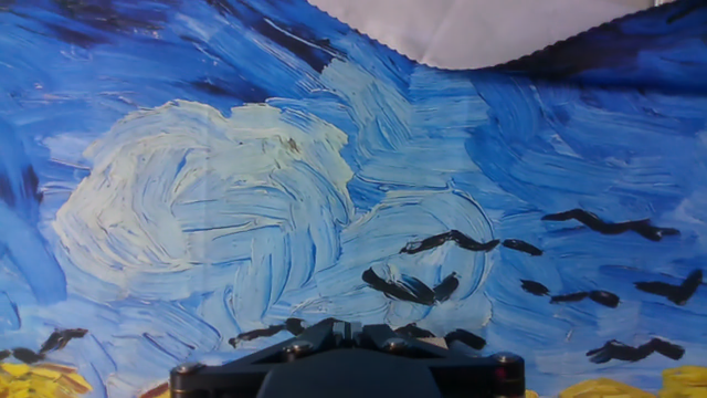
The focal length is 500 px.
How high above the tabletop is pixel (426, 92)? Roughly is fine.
It's 0 in up.

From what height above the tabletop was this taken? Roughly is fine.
It's 14 in up.

